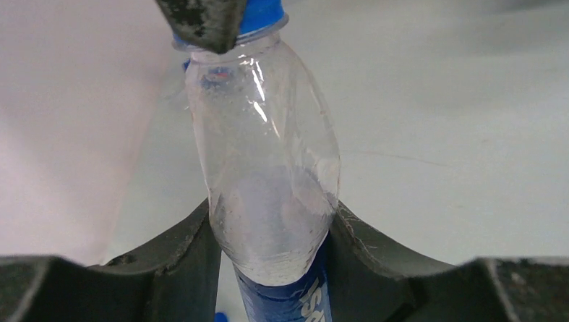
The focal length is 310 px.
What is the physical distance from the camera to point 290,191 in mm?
92

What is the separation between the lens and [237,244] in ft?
0.32

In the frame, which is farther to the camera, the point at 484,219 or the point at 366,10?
the point at 366,10

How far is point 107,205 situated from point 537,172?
72.2 centimetres

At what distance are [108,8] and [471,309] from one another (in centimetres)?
76.1

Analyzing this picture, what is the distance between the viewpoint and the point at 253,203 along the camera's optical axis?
9.2 centimetres

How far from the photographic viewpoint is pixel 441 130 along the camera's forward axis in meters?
0.32

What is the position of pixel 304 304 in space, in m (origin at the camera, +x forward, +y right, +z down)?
(0.112, 0.007, 0.052)

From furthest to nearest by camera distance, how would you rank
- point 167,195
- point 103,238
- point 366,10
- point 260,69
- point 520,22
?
point 103,238
point 167,195
point 366,10
point 520,22
point 260,69

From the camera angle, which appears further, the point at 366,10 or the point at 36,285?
the point at 366,10

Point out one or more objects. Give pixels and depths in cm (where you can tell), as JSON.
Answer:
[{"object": "cap", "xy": [264, 3], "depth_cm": 7.6}, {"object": "clear bottle", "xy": [265, 169]}]

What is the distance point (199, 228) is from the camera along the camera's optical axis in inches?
3.86

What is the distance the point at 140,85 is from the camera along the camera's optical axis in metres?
0.68

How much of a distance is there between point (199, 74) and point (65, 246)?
2.295 feet

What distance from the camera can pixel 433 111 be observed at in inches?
12.77

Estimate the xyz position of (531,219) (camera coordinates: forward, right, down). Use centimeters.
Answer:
(25.5, 20.4, 4.8)

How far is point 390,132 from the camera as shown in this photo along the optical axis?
346mm

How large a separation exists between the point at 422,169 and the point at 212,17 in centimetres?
29.5
